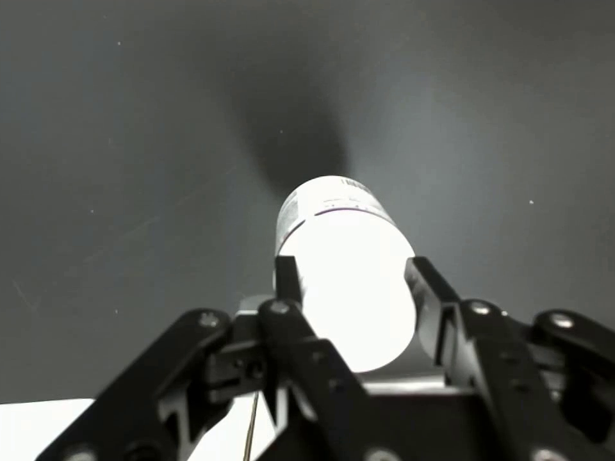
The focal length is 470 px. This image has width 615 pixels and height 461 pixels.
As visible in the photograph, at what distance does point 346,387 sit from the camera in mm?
89

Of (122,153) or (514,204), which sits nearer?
(122,153)

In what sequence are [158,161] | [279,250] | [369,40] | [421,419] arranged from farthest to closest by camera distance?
[158,161] > [369,40] > [279,250] > [421,419]

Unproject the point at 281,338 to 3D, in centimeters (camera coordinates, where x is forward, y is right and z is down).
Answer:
(10.9, -0.6, 2.5)

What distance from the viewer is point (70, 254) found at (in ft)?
1.063

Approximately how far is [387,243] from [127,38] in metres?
0.210

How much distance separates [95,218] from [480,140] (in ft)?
0.850

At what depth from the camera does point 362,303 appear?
0.546ft

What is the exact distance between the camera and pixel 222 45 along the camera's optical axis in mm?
280

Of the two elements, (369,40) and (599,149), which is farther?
(599,149)

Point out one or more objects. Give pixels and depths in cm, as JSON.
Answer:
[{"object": "bottle", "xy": [353, 289], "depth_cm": 16.7}, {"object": "table", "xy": [81, 161], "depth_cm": 30.1}]

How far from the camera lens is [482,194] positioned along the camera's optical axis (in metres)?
0.319

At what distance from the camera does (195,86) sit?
11.30 inches

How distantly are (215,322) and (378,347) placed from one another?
7.1 cm

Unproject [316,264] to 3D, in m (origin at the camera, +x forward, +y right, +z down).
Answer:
(0.169, 0.003, 0.012)

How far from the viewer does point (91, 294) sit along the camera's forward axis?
1.103ft

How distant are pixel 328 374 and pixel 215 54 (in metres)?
0.240

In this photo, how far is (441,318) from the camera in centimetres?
13.7
